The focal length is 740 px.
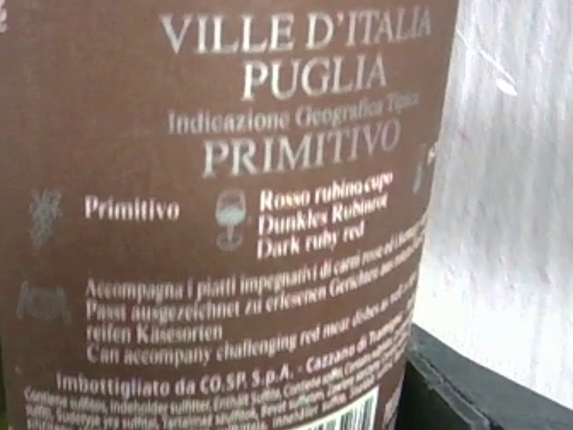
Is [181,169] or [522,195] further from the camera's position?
[522,195]

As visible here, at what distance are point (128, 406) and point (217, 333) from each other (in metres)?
0.012

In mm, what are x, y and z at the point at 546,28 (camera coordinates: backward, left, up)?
(-392, -126, 92)

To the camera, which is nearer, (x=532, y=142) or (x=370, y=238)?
(x=370, y=238)

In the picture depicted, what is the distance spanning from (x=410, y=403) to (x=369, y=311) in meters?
0.026

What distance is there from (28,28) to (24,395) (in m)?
0.039

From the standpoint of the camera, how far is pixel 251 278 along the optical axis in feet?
0.241

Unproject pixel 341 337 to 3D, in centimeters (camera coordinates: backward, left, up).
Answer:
(-8.3, -0.6, -1.3)

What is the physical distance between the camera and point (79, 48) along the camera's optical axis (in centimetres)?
6.2

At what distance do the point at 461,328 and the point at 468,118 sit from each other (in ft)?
0.334

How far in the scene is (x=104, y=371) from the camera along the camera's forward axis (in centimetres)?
7.3

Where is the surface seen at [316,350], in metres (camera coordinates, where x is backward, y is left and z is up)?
(-0.081, -0.003, -0.015)

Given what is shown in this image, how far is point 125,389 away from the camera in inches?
2.92

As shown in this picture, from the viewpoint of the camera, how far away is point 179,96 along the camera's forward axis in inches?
2.54

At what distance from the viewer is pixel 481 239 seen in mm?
344

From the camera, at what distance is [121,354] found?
0.239 feet

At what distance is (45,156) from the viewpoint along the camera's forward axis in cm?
6.6

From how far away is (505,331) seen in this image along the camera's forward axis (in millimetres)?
330

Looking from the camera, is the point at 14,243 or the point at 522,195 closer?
the point at 14,243

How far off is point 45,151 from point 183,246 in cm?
1.6
